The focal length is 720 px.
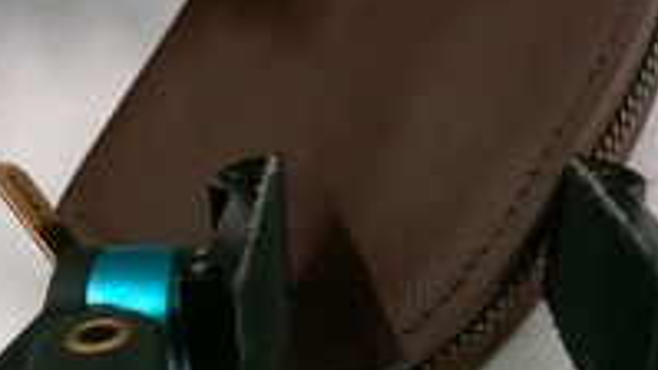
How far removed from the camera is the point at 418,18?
11.1 centimetres

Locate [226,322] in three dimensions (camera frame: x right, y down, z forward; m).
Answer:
(-0.010, 0.013, 0.070)

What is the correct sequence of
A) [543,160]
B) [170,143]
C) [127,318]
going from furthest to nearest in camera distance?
[170,143] > [543,160] > [127,318]

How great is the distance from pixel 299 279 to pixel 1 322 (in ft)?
0.280

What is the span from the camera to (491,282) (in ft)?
0.291

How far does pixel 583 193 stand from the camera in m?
0.086

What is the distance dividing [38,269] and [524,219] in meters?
0.114

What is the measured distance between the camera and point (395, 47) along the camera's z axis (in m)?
0.110

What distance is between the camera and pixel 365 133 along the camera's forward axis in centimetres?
10.5

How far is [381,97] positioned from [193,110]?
0.120 feet

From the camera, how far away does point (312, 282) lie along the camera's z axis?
0.325 feet

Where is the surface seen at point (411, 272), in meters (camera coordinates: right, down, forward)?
(0.011, 0.012, 0.093)

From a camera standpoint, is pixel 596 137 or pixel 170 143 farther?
pixel 170 143

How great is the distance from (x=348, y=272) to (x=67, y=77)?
13.3cm

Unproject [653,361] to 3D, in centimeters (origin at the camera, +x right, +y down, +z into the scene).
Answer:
(3.2, 1.8, 6.8)

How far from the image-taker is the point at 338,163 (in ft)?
0.345

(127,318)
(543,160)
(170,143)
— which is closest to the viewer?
(127,318)

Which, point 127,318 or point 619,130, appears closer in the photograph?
point 127,318

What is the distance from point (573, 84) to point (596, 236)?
2.4 cm

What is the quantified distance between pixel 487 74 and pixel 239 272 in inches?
1.93

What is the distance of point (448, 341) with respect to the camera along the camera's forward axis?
91mm

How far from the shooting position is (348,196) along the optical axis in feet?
0.335

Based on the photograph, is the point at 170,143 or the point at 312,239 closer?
the point at 312,239
